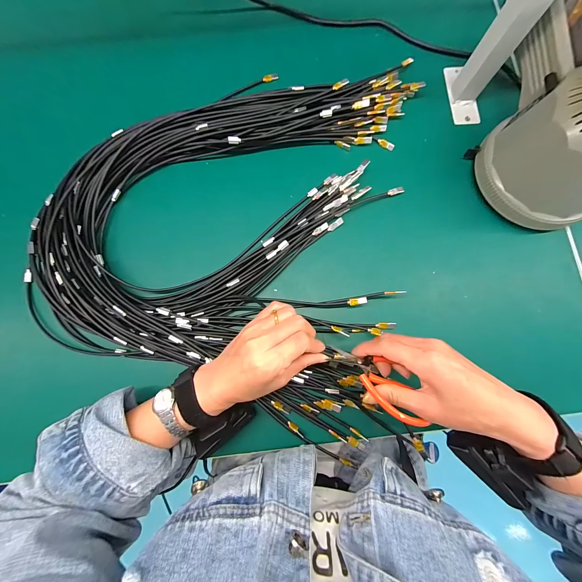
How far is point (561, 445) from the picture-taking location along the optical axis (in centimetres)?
19.9

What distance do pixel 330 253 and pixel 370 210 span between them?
81mm

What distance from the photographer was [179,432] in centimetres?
25.9

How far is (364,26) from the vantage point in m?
0.417

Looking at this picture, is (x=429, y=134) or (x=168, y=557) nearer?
(x=168, y=557)

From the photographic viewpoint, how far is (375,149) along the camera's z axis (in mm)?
376

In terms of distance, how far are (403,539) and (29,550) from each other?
26.6cm

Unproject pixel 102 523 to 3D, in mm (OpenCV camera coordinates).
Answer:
(-168, 207, 232)

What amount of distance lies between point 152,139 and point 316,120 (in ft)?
0.736

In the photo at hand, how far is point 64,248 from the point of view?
1.056 ft

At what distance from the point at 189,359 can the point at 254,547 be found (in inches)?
7.34

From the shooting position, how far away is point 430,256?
0.351m

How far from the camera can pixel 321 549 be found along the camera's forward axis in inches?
8.12

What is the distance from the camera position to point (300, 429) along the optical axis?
0.311 m

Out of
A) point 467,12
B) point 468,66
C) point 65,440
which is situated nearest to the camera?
point 65,440

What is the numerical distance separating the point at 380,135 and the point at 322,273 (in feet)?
0.726

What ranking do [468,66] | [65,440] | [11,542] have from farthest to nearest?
[468,66]
[65,440]
[11,542]

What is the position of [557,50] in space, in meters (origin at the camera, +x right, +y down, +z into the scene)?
(0.302, -0.273, 0.296)

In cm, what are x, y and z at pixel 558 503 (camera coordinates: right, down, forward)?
(22.1, 17.5, 21.5)

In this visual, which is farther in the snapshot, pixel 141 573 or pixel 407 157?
pixel 407 157

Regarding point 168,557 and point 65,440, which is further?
point 65,440

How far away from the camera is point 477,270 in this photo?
1.141 ft

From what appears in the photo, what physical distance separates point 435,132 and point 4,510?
64.0 centimetres
